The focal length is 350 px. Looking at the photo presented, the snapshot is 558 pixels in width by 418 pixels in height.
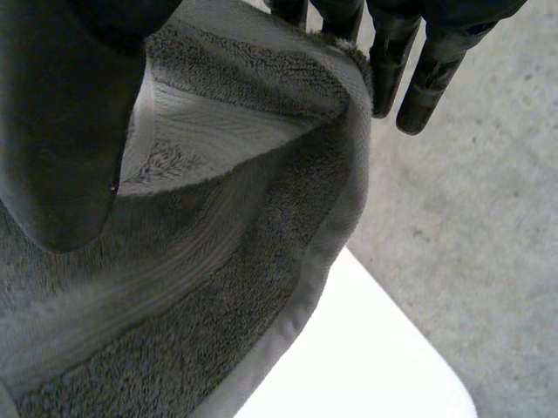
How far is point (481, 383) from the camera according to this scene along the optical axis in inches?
20.99

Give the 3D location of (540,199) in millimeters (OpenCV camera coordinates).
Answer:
(379, -9, 488)

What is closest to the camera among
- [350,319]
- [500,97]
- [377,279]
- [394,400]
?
[394,400]

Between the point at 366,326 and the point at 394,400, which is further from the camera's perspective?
the point at 366,326

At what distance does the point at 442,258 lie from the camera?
544 millimetres

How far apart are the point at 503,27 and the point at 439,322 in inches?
17.96

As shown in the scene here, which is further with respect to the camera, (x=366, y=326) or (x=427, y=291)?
(x=427, y=291)

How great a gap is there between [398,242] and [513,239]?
0.164 metres

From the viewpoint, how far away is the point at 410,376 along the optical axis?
0.432m

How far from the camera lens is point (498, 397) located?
0.525 m

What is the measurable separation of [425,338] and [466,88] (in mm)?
400

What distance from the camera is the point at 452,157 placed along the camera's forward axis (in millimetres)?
529

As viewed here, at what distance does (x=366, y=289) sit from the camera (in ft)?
1.754

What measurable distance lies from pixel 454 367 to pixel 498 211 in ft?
0.848

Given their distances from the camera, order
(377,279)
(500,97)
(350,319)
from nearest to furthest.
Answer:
1. (350,319)
2. (500,97)
3. (377,279)

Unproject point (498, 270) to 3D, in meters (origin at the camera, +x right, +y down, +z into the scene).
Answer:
(0.336, 0.097, 0.514)

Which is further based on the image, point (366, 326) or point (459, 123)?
point (459, 123)

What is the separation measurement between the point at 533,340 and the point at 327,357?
37.1cm

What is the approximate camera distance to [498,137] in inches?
19.81

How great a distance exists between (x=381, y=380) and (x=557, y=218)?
0.348 meters

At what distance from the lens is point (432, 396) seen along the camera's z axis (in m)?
0.436

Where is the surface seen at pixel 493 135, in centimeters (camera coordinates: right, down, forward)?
(32.2, -10.5, 50.5)

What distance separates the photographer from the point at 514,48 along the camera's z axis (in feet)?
1.600
